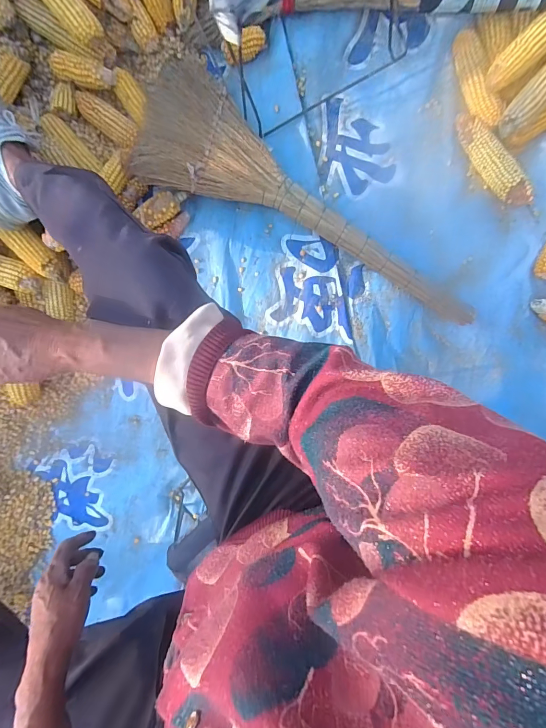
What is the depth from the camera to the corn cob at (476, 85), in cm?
64.1
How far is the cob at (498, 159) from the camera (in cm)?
64.9
